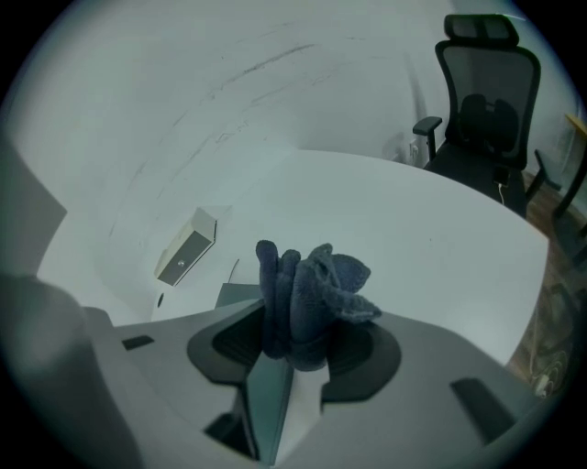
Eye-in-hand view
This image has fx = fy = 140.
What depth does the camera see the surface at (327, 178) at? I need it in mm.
234 millimetres from the camera.
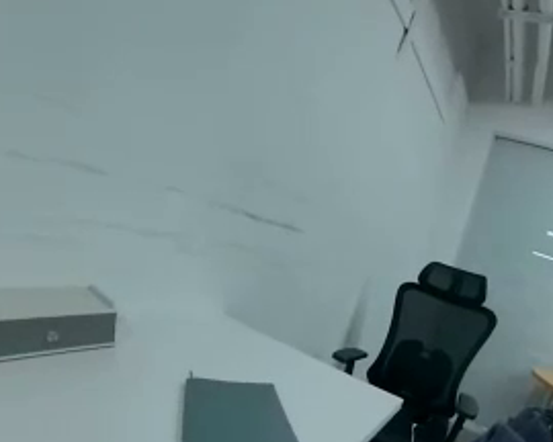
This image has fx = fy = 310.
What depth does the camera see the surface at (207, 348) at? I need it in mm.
597 millimetres from the camera.
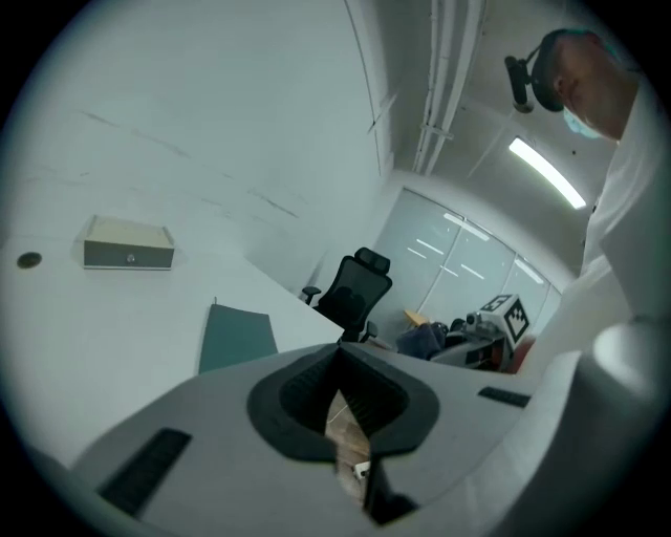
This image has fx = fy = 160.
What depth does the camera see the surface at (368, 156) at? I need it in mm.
1271 millimetres from the camera.
